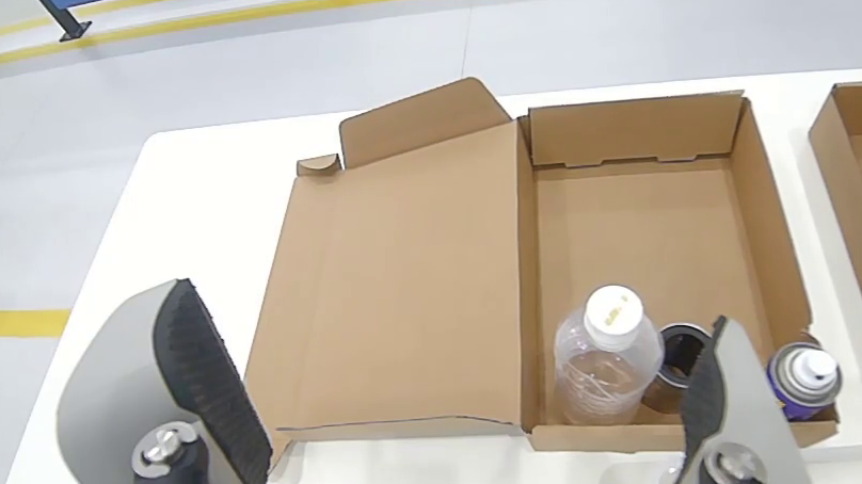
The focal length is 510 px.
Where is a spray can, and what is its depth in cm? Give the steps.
Position in the image: (804, 373)
Opposite edges: (790, 343), (820, 410)
Span in pixels = √((820 - 790)² + (410 - 343)²) = 73 px
Real span ≈ 4.5 cm
Depth = focal length × real span / span in pixels = 510 × 4.5 / 73 = 31.4 cm
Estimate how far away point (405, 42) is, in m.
2.003
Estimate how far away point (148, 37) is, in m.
2.322
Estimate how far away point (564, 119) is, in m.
0.506
